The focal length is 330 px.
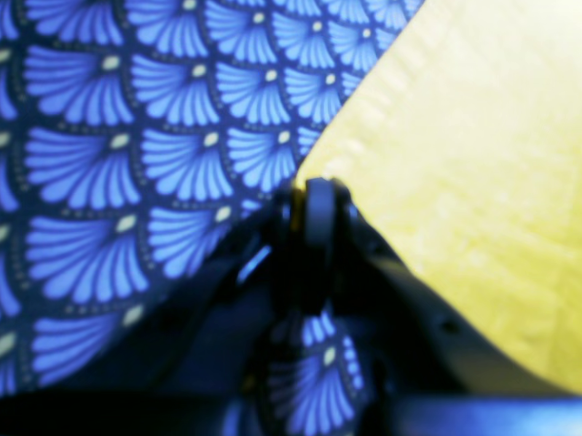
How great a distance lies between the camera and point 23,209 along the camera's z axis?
0.09 metres

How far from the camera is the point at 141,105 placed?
0.11m

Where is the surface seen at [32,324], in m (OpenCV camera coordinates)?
(-0.066, 0.027, 0.087)

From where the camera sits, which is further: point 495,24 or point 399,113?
point 495,24

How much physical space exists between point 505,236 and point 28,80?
0.644 ft

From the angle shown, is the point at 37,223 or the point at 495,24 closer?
the point at 37,223

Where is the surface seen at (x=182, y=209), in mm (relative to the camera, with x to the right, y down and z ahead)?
(-35, -3, 109)

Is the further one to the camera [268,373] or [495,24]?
[495,24]

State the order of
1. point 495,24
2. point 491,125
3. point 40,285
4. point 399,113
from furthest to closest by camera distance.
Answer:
point 495,24
point 491,125
point 399,113
point 40,285

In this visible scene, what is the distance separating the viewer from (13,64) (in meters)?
0.10

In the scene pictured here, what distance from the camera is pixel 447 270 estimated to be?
0.14 metres

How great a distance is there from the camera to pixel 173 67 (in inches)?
4.79

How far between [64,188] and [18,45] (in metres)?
0.05

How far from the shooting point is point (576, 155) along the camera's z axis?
20.0 centimetres

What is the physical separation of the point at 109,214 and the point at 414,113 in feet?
0.45

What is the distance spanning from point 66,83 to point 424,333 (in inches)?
4.82

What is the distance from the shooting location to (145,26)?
122mm

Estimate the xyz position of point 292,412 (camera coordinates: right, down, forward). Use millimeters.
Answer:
(1, 61, 104)

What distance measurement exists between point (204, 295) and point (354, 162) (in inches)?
3.50

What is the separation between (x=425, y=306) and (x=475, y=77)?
0.560ft

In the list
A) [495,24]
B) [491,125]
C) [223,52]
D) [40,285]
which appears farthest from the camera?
[495,24]

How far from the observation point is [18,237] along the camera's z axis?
9.1cm

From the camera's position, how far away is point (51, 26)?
109mm
